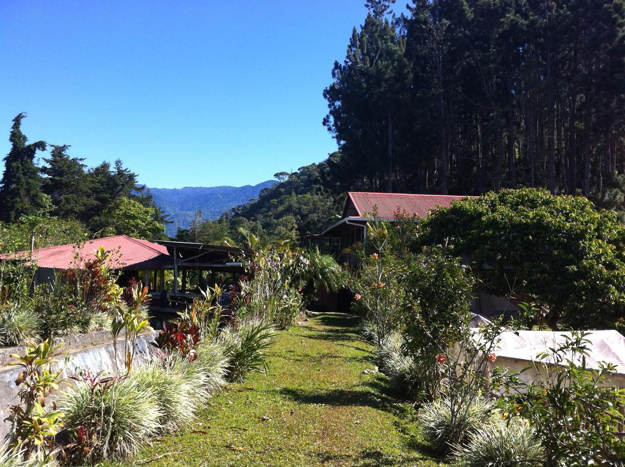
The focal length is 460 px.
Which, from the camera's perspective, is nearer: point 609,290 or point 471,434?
point 471,434

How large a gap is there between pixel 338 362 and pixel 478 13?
33.7m

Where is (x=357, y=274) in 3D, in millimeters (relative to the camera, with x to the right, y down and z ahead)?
(1884, 1700, 19172)

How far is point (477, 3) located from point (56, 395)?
127 ft

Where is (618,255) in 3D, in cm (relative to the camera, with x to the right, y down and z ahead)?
(855, 60, 1282)

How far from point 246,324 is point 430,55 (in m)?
36.5

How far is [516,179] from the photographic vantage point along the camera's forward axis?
36.5 meters

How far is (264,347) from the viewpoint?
26.8ft

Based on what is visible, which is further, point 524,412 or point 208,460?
point 208,460

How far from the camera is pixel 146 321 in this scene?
523 cm

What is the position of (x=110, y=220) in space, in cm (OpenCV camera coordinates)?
(-1676, -110, 3812)

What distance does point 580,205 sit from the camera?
45.3ft

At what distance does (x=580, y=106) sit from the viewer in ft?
96.3

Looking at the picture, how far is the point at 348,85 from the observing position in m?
41.1

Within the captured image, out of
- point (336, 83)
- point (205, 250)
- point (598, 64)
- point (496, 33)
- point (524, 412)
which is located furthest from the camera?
point (336, 83)

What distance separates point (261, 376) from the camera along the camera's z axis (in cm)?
809

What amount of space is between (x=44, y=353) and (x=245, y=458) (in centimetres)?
220

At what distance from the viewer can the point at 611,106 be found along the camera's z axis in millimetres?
27000

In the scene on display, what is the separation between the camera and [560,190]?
32.3m

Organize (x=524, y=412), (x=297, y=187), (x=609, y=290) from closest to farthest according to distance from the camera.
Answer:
(x=524, y=412) < (x=609, y=290) < (x=297, y=187)

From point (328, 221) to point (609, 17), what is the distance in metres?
24.7

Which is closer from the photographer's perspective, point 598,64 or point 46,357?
point 46,357

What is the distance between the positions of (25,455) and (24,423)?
34 cm
